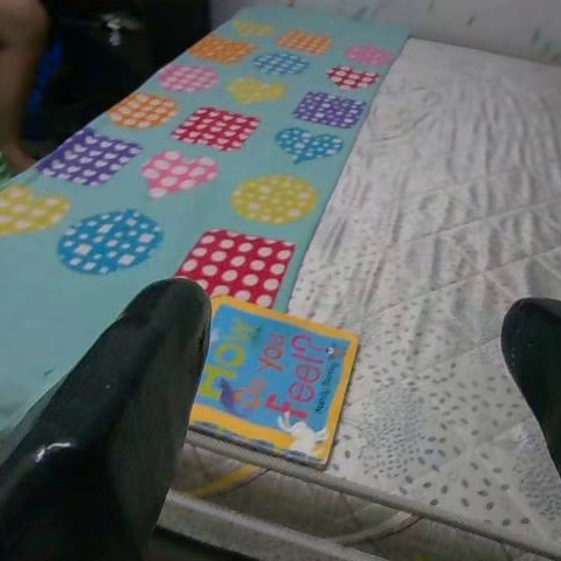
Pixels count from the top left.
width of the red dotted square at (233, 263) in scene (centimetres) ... 13.1
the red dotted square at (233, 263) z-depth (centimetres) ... 63.7
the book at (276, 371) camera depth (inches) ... 20.4
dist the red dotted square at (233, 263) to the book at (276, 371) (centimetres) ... 18.4
